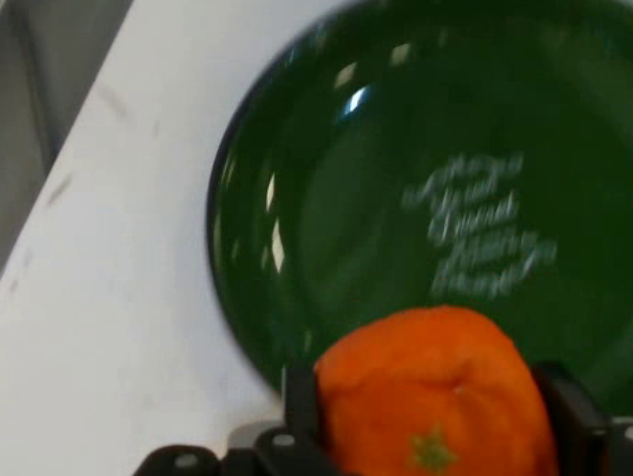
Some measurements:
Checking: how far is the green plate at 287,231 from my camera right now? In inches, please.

15.3 in

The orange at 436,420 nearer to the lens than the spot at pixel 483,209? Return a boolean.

true

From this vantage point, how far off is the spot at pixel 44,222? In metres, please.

0.426 m

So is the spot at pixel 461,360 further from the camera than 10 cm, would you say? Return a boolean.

true

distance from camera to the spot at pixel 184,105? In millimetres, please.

428 mm

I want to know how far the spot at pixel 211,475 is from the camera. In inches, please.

5.1 in

